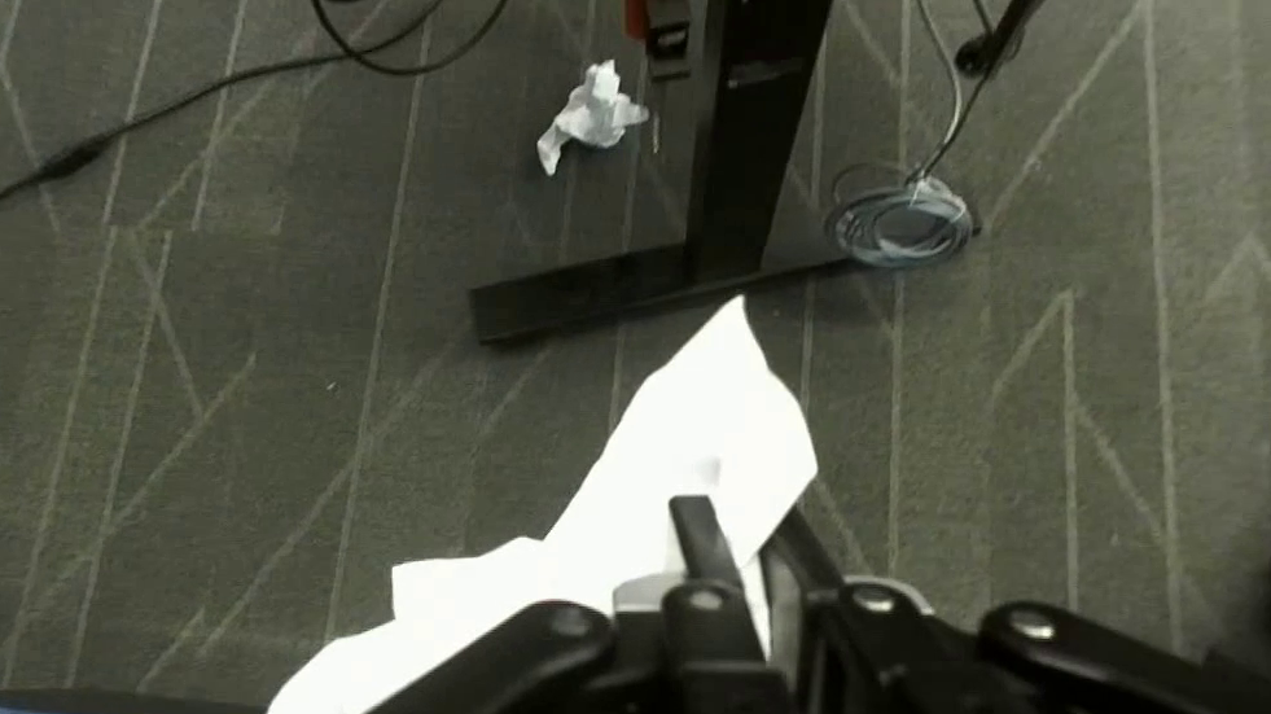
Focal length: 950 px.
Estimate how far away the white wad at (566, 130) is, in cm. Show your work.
Real size: about 13.5 cm
Endpoints: (536, 151), (622, 92)
Size in the image = sqrt((622 - 536)^2 + (151 - 92)^2) = 104 px
Depth = focal length * real size / size in the image = 950 * 13.5 / 104 = 123.3 cm
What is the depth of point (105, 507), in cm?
118.7
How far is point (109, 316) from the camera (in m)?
1.255
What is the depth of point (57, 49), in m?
1.373
